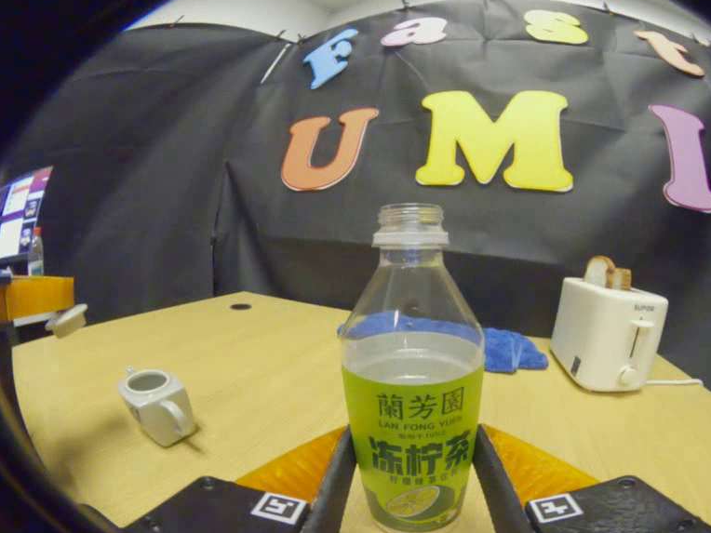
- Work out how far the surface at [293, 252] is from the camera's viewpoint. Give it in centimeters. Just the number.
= 84.9
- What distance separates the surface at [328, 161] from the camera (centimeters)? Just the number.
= 81.8
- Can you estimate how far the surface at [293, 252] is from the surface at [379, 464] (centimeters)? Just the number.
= 79.0
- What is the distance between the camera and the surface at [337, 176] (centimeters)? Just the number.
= 79.3
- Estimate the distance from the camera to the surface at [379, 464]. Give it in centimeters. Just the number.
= 9.2
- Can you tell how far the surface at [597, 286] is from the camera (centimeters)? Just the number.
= 35.6
